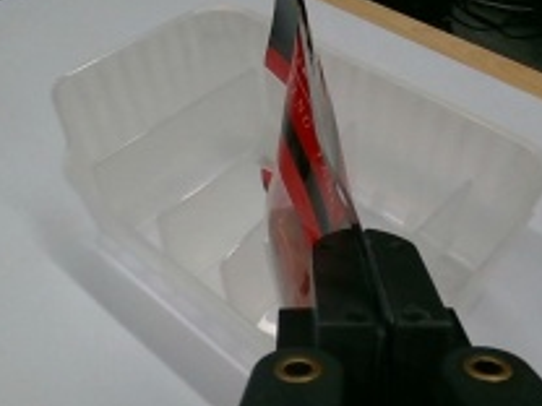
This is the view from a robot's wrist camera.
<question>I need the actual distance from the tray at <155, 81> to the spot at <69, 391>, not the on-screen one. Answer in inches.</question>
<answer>7.3 inches.</answer>
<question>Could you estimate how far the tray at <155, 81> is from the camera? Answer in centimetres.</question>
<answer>35.4 centimetres.</answer>
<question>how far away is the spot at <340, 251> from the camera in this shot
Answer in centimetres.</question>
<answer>10.5 centimetres.</answer>
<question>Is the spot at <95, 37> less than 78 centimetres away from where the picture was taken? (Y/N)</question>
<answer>Y.</answer>
